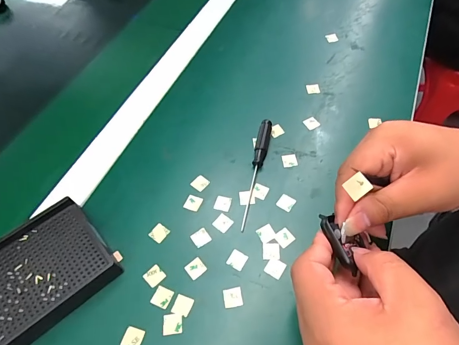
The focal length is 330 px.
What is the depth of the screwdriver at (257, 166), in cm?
34.5
